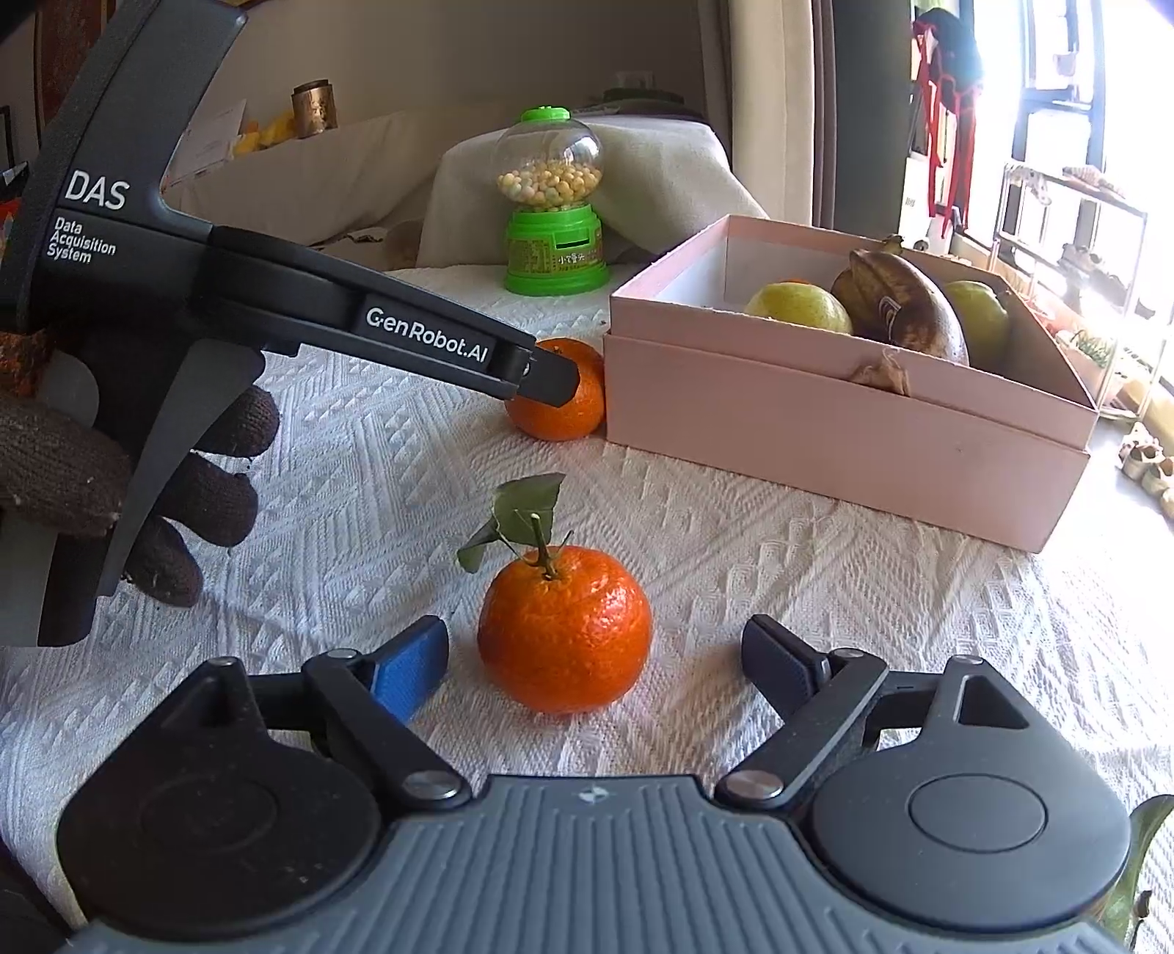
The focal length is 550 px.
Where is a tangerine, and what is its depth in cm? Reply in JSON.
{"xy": [564, 643], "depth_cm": 11.2}
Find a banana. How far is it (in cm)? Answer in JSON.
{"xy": [899, 293], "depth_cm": 21.2}
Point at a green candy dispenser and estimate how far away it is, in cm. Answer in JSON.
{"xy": [548, 160], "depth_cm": 35.1}
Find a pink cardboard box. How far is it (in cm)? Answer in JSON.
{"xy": [984, 455], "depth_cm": 16.0}
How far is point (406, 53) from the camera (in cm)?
94.5
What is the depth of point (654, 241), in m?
0.385
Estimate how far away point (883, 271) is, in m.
0.228
